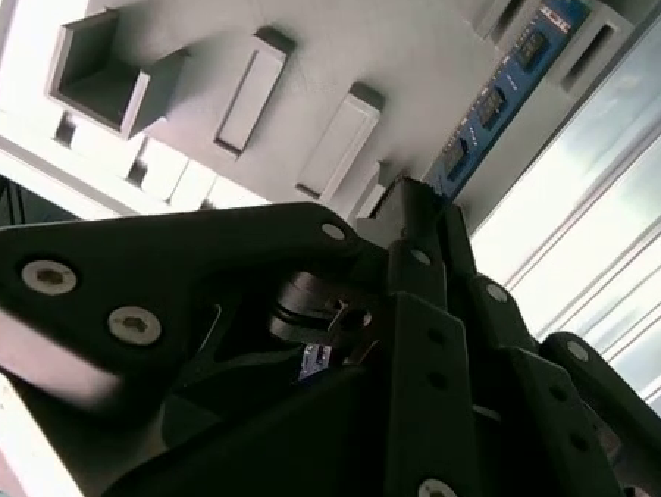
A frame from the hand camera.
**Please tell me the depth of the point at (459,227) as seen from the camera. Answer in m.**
around 0.153 meters

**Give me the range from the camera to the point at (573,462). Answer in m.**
around 0.078 meters

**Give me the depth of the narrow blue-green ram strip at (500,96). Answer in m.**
around 0.153 meters

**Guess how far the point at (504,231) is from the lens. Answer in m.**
around 0.295 meters

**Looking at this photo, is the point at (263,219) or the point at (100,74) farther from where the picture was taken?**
the point at (100,74)

